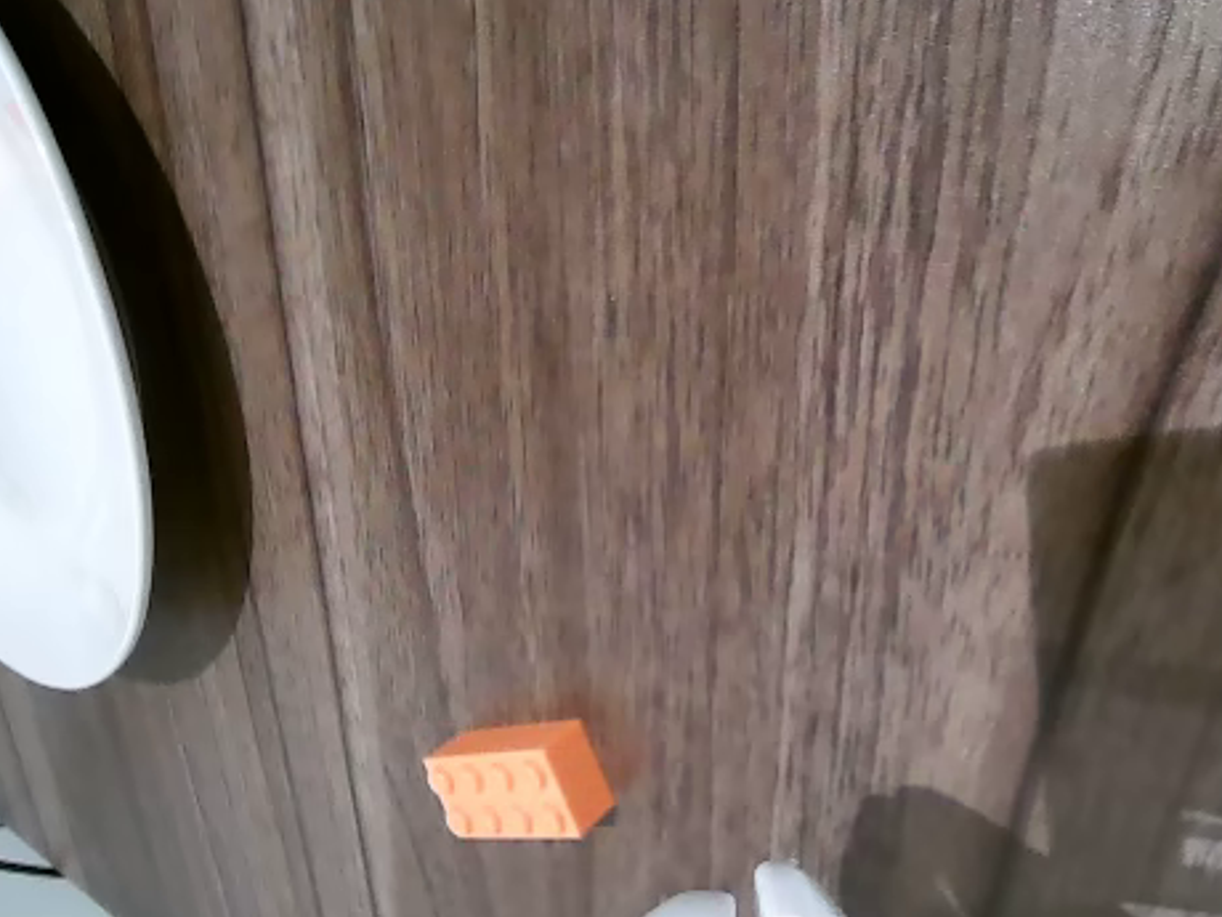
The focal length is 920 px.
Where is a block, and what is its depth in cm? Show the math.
Position in the image: (511, 780)
Edges: (513, 725), (525, 839)
Span in the image = √((525 - 513)² + (839 - 725)²) = 115 px
Real span ≈ 2.0 cm
Distance from the camera = focal length × real span / span in the image = 920 × 2.0 / 115 = 16.0 cm
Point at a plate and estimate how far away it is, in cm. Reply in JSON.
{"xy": [3, 469], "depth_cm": 25.8}
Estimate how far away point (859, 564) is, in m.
0.122
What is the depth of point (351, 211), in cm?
15.5
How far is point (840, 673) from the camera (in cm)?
12.9
